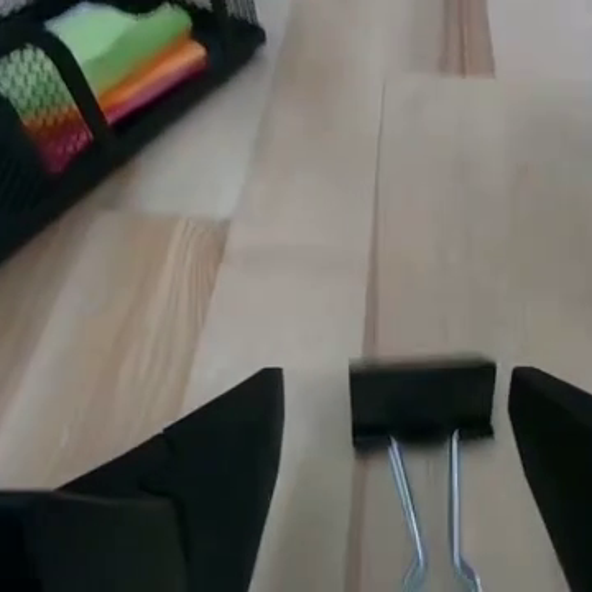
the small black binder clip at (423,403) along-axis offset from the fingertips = 1.4 centimeters
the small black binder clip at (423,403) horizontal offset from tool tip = right: 0.7 centimeters
